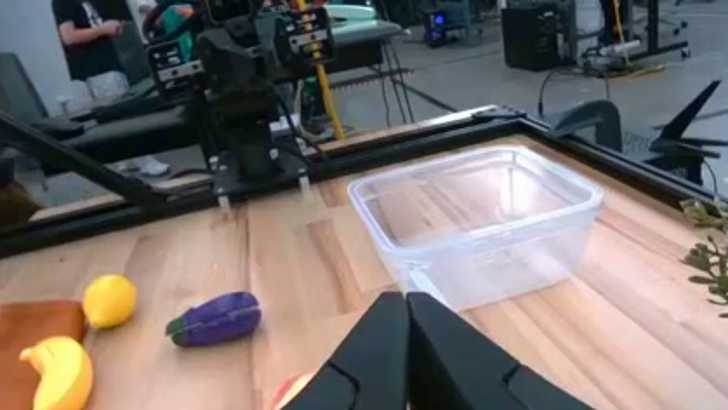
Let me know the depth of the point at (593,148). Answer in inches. Around 25.7 inches.
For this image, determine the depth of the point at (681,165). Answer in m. Roughly 1.039 meters from the viewpoint.
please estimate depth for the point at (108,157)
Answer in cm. The depth is 105.4 centimeters.
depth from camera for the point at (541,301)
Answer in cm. The depth is 41.7 centimeters.
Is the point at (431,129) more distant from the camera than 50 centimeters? Yes
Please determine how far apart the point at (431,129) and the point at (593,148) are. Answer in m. They're about 0.266 meters apart.
